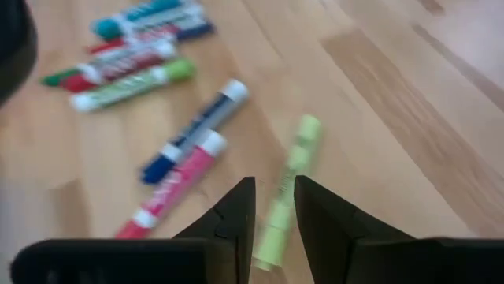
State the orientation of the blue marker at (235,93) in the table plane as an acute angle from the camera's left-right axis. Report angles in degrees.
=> 49
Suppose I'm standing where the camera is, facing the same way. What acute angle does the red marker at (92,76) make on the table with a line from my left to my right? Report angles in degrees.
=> 17
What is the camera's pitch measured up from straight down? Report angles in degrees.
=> 26
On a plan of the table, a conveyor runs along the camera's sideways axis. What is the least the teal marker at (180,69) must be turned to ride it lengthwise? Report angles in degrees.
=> 19
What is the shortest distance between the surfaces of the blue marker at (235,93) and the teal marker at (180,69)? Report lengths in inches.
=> 2
